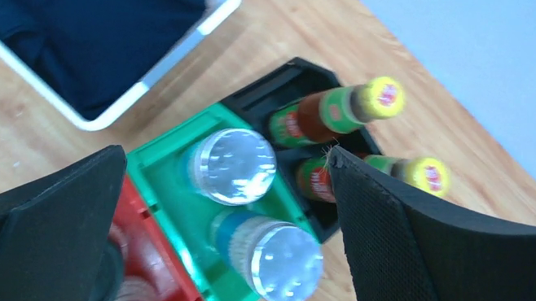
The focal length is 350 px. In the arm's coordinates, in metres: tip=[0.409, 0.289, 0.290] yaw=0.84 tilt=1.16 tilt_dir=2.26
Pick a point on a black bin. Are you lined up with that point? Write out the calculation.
Black bin: at (278, 81)
Spot straight below the gripper: (158, 184)
Gap right in the image ≈ 0.128 m
Gap up in the image ≈ 0.119 m
Image right, in the arm's axes = (cos(yaw), sin(yaw)) = (cos(0.84), sin(0.84)) = (0.667, 0.745)
Image up, in the arm's axes = (-sin(yaw), cos(yaw)) = (-0.745, 0.667)
Move = gap right * image right + gap up * image up = 0.128 * (0.667, 0.745) + 0.119 * (-0.745, 0.667) = (-0.003, 0.175) m
Target = tip + move = (0.409, 0.289) + (-0.003, 0.175) = (0.406, 0.464) m
Distance to move = sqrt((-0.003)^2 + 0.175^2) = 0.175 m
Lined up (within 0.02 m)? 0.175 >= 0.02, so no
